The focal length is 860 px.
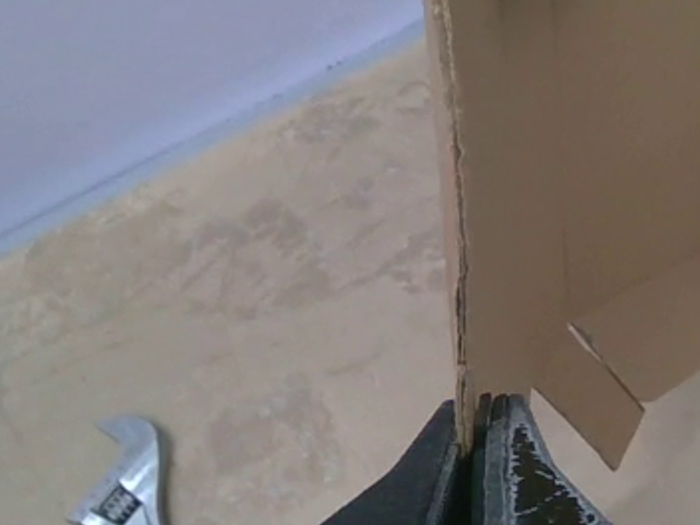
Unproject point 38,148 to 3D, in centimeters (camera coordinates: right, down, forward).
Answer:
(-21.6, -8.2, 67.3)

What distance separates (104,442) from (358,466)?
0.163 m

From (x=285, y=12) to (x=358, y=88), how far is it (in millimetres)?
79

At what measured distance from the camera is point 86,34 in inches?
24.89

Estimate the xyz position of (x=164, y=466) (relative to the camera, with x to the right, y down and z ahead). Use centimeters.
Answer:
(-10.6, 12.2, 54.3)

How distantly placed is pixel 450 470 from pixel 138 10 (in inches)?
23.07

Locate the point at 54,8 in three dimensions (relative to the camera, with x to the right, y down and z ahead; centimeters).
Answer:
(-18.7, -16.6, 61.2)

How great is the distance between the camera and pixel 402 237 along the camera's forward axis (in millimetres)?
595

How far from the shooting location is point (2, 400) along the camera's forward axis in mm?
601

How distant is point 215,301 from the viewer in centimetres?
60.5

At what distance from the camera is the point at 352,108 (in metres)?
0.677

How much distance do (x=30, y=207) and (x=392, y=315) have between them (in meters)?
0.299

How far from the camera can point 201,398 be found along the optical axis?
1.850ft

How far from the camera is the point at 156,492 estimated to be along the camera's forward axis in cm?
52.4

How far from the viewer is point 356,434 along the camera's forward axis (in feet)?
1.714

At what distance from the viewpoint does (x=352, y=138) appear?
0.660m

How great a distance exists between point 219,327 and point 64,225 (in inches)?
6.40

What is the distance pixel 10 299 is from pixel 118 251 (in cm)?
7.7
